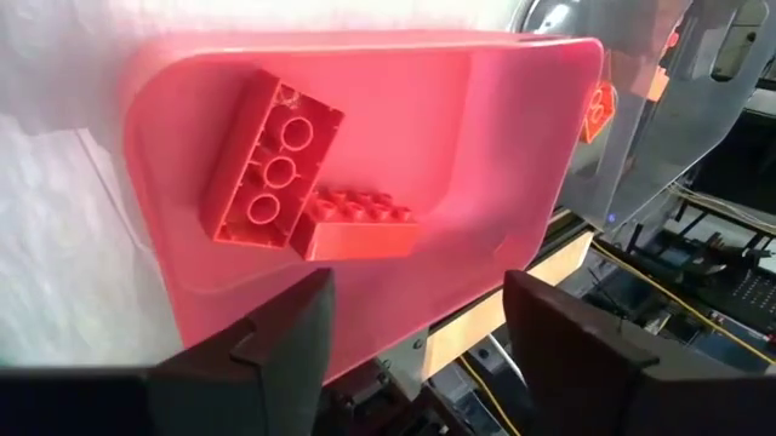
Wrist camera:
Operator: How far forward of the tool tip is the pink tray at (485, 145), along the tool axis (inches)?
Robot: 5.8
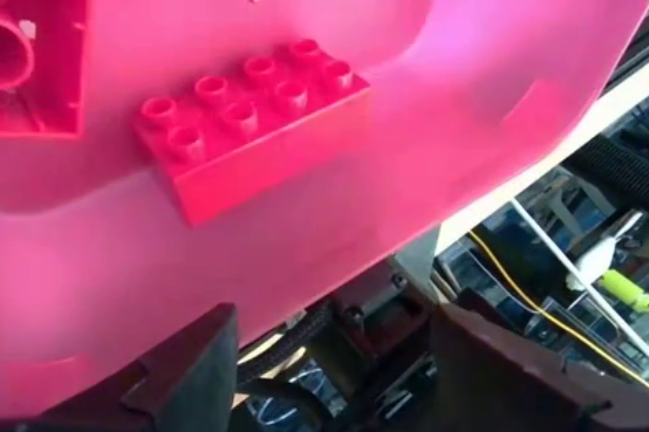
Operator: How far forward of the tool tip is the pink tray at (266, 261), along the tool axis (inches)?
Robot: 1.0
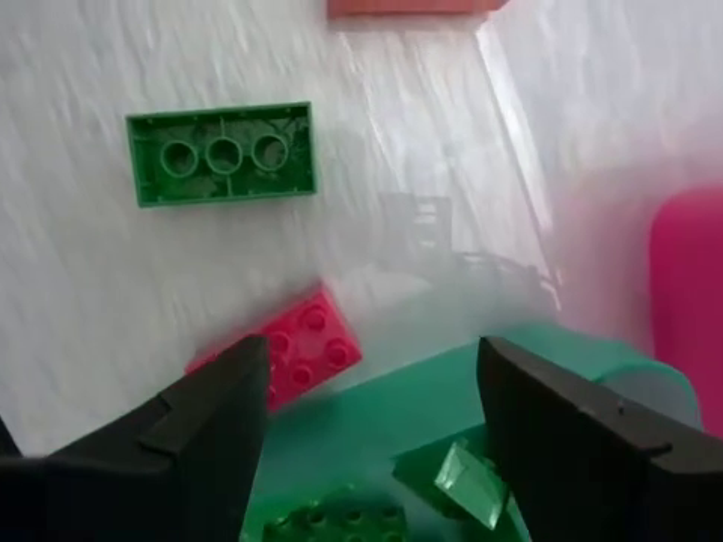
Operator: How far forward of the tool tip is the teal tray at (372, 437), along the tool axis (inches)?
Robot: 1.5
